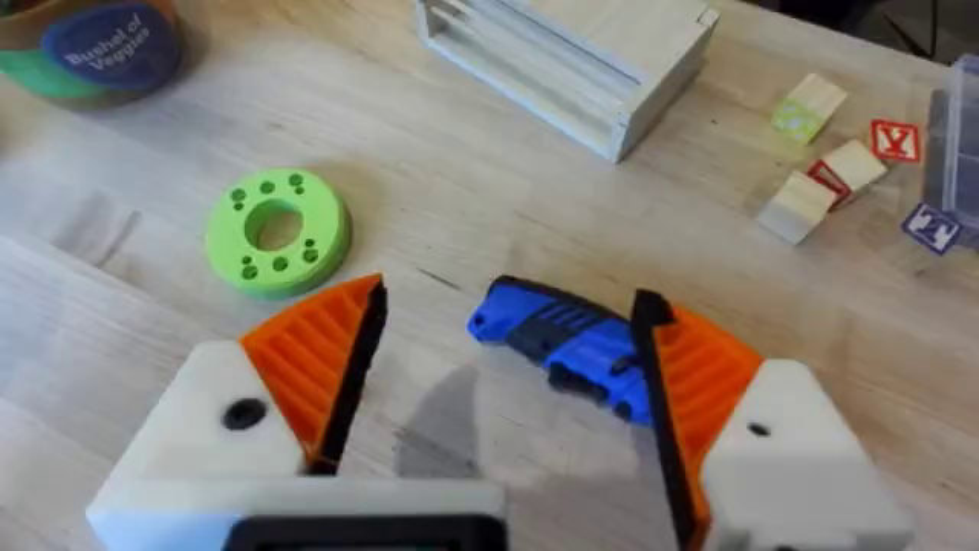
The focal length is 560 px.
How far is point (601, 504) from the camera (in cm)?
31.1
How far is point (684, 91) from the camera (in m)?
0.417
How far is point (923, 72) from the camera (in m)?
0.420
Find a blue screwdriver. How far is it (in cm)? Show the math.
Position in the image: (565, 345)
Endpoints: (554, 384), (594, 303)
Size in pixels = √((594 - 554)² + (384 - 303)²) = 90 px
Actual size ≈ 5.1 cm
Distance = focal length × actual size / size in pixels = 560 × 5.1 / 90 = 31.7 cm
